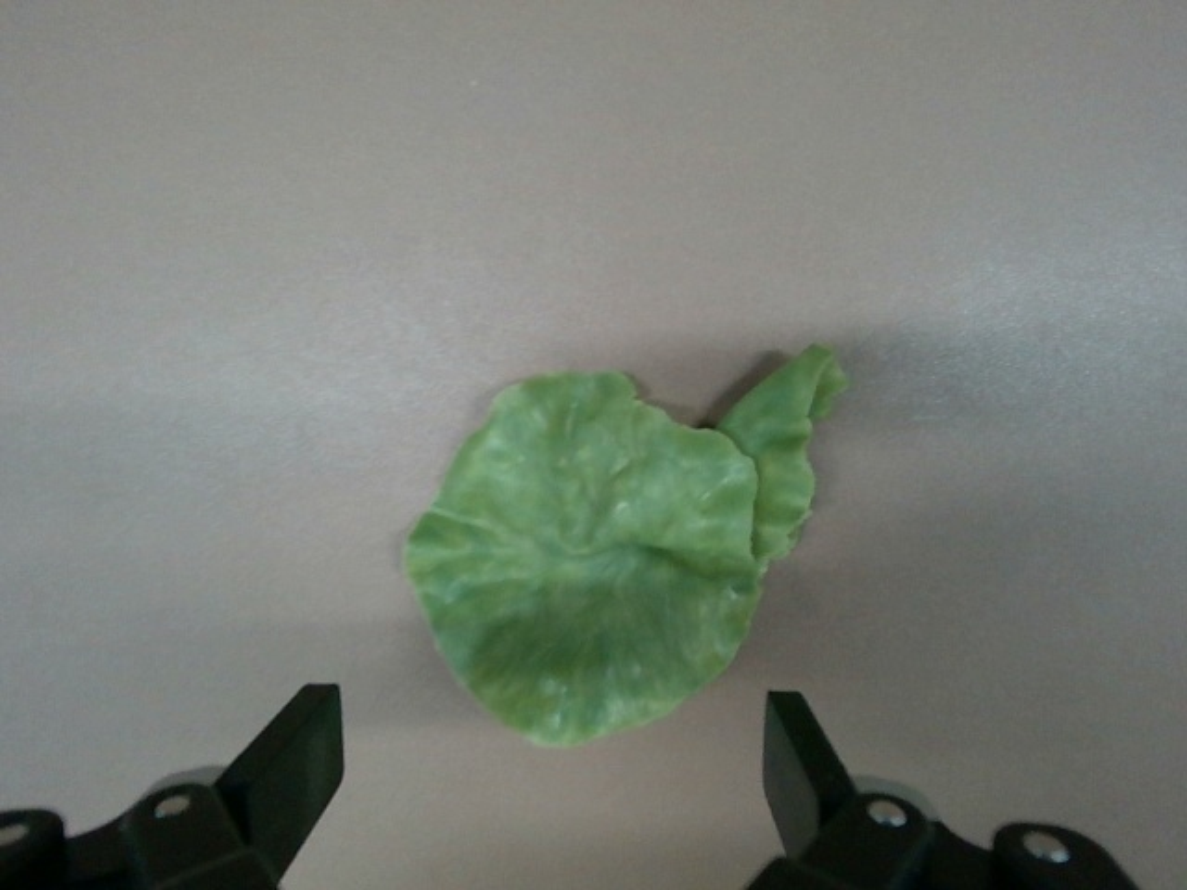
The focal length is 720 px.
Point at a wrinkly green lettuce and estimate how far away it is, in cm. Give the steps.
Position in the image: (596, 542)
Endpoints: (481, 428), (759, 592)
Size in the image = √((759 - 481)² + (592 - 428)²) = 323 px
Physical size ≈ 9.8 cm
Depth = focal length × physical size / size in the image = 720 × 9.8 / 323 = 21.8 cm
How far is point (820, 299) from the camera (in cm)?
22.1
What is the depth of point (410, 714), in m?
0.236
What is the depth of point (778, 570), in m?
0.230
